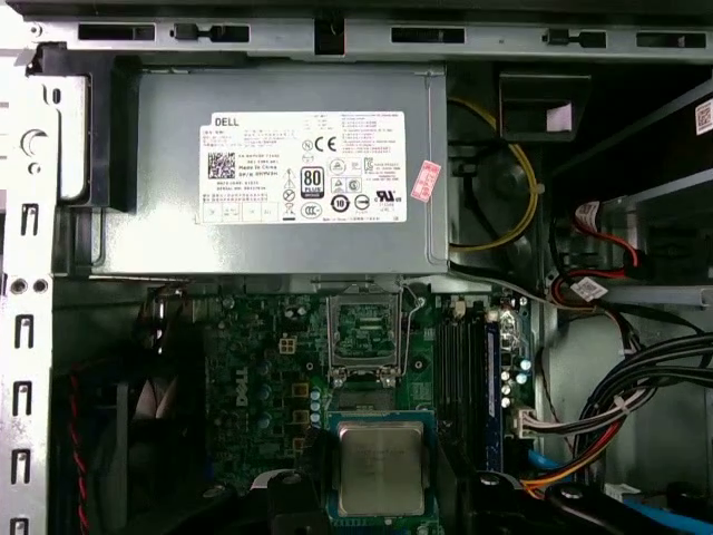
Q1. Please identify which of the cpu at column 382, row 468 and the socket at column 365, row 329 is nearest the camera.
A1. the cpu

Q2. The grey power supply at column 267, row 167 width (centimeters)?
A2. roughly 7.9cm

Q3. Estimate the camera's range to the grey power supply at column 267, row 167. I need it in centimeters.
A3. roughly 16.6cm

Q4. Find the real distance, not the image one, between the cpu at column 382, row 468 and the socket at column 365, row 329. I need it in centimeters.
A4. roughly 15.9cm

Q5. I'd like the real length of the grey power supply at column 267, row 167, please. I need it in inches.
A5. roughly 4.5in

